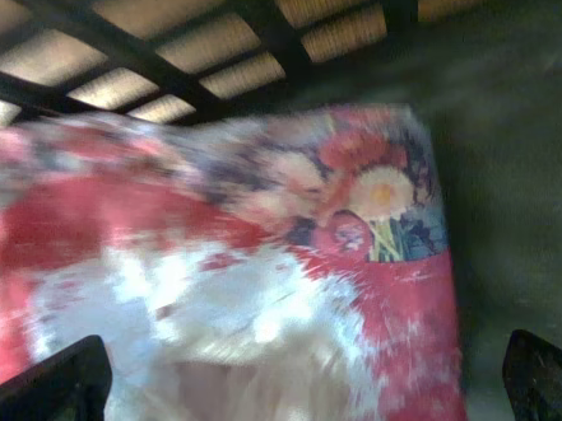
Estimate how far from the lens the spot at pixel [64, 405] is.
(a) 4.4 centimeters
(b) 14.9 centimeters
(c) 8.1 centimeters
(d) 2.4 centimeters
(c)
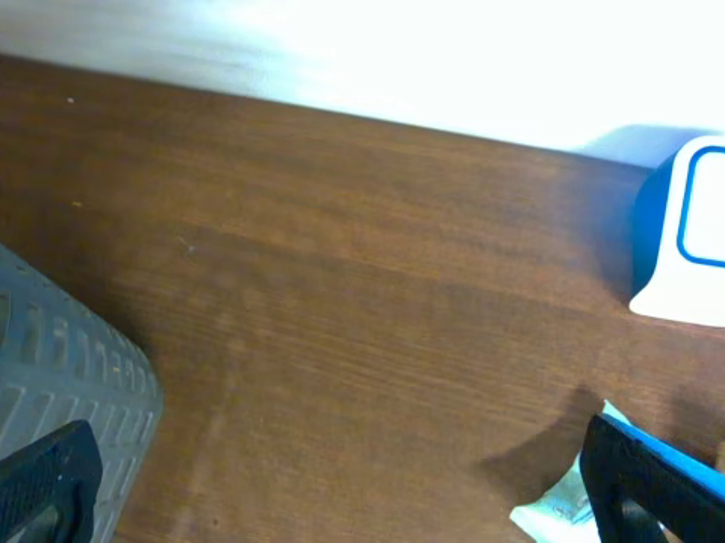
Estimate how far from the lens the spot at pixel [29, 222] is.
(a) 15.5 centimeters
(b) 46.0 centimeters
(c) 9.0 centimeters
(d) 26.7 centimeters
(b)
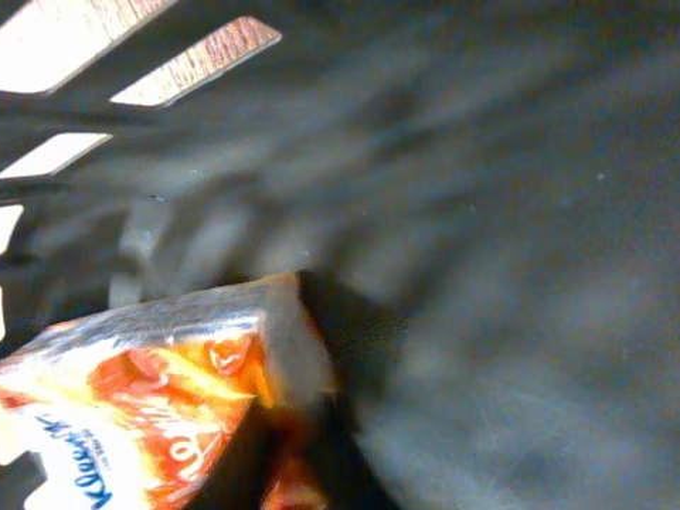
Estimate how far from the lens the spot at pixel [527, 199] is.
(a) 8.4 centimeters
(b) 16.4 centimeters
(a)
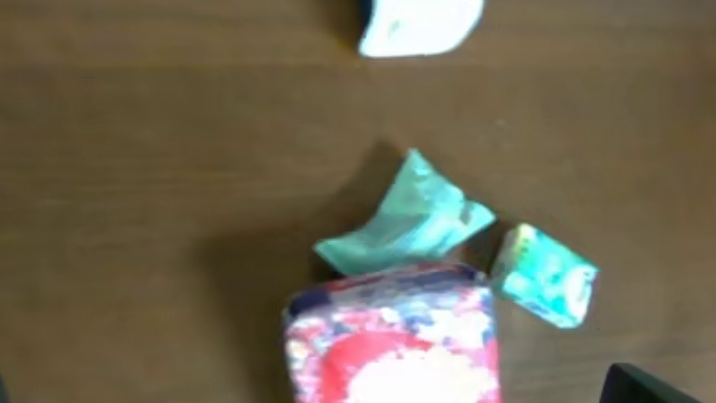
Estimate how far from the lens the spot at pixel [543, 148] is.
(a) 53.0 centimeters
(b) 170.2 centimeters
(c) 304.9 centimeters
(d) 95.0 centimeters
(a)
